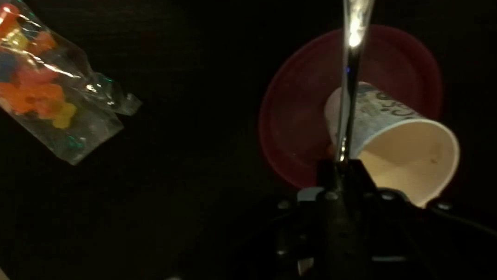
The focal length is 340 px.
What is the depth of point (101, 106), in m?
0.306
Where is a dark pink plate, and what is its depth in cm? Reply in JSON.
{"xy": [286, 133], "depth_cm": 34.6}
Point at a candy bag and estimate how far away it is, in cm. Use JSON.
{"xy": [39, 72], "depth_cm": 27.7}
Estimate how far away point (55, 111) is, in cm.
29.7
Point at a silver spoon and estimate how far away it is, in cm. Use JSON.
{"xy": [354, 40], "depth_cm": 16.1}
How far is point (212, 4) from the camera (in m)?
0.280
